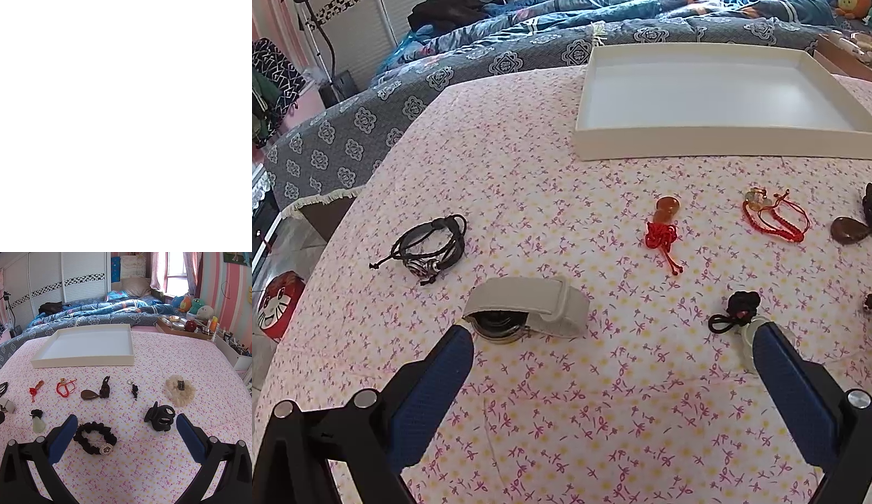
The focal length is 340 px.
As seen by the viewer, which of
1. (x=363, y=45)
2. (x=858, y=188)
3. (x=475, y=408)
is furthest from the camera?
(x=363, y=45)

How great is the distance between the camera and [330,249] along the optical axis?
0.317 meters

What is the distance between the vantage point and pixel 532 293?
0.617 ft

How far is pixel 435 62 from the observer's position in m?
0.806

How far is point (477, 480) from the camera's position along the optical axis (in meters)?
0.159

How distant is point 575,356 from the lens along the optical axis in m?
0.197

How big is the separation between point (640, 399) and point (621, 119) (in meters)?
0.281

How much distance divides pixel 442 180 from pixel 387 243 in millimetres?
90

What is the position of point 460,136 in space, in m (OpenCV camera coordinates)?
(-0.129, -0.141, 0.393)

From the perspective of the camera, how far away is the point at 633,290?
0.711 feet

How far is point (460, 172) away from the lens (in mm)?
340

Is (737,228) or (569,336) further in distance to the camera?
(737,228)

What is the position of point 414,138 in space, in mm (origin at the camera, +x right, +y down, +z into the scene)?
(-209, -152, 422)

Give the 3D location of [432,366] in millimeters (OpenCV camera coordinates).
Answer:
(-37, 33, 88)

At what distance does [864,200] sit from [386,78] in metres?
1.867

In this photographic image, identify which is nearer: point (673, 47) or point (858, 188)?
point (858, 188)

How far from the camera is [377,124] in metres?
0.814

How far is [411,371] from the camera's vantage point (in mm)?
84

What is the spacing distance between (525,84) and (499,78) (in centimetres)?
8.1

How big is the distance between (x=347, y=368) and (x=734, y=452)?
27.2 centimetres

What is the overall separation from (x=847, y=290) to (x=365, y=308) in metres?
0.374

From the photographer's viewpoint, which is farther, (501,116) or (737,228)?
(501,116)

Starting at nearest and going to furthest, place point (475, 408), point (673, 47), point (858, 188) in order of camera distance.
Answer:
point (475, 408) → point (858, 188) → point (673, 47)
